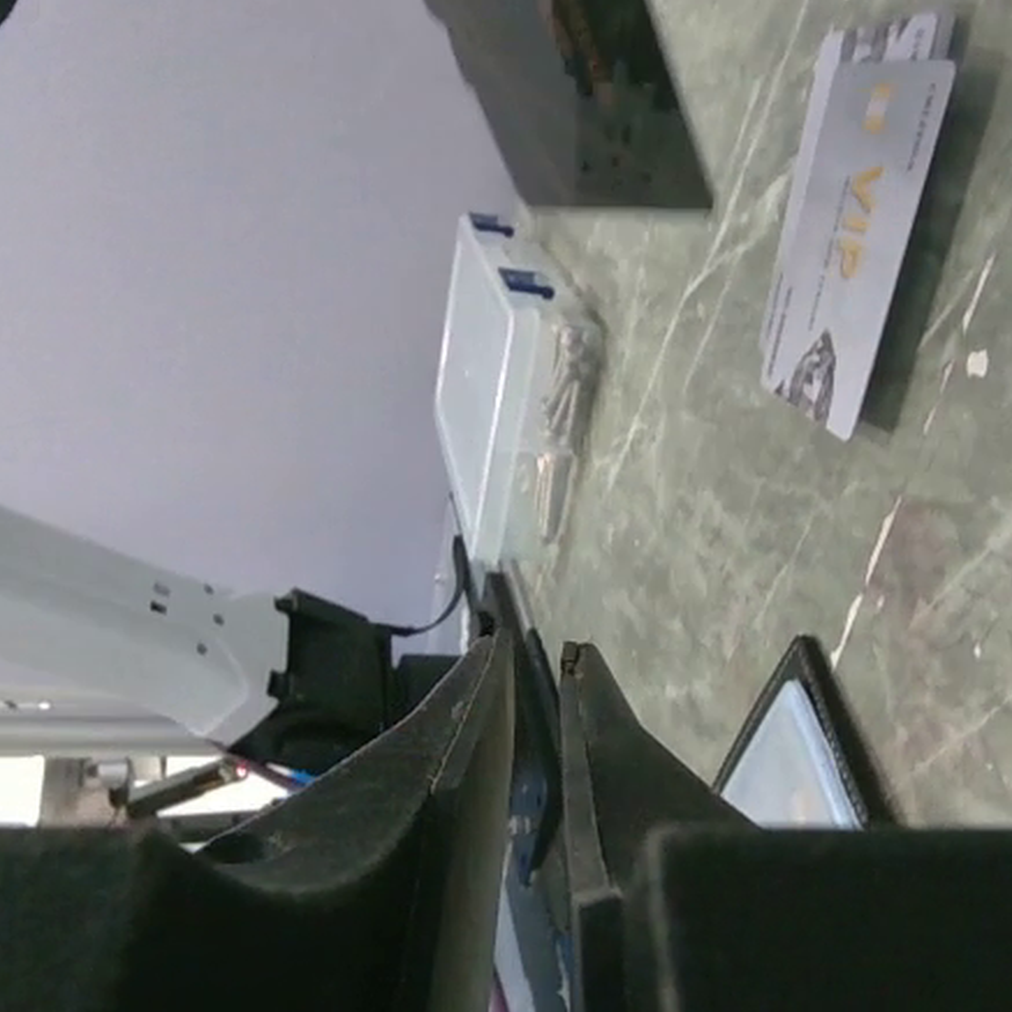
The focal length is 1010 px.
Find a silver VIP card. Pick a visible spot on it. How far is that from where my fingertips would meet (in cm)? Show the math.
Where the fingertips would meet: pixel (535, 659), depth ~ 14.9 cm
Silver VIP card: pixel (846, 235), depth ~ 24.9 cm
Ahead = object depth - fingertip depth = 24.9 - 14.9 = 10.0 cm
Right of the fingertips ~ 7.3 cm
Down from the fingertips ~ -9.3 cm
Distance = sqrt(ahead**2 + right**2 + down**2) = sqrt(10.0**2 + 7.3**2 + (-9.3)**2) = 15.5 cm
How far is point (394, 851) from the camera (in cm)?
7.0
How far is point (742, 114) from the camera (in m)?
0.34
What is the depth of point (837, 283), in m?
0.25
